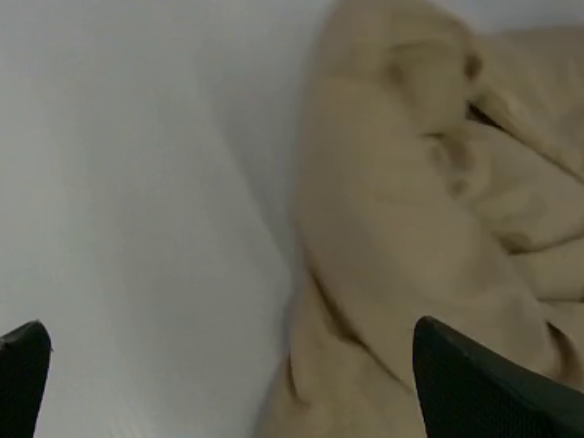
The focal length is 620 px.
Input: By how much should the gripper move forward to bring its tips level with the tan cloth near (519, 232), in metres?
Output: About 0.163 m
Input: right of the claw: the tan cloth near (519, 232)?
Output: Yes
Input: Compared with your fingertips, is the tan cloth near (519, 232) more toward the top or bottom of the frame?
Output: Top
